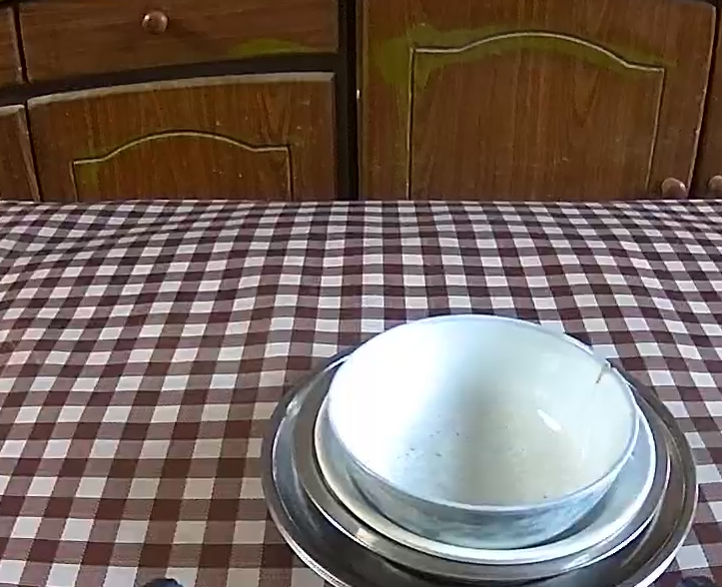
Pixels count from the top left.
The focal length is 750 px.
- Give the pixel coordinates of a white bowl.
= [481, 422]
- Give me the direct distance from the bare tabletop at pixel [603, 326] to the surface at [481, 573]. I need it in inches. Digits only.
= no bare tabletop in this image
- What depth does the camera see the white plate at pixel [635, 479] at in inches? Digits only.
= 11.4
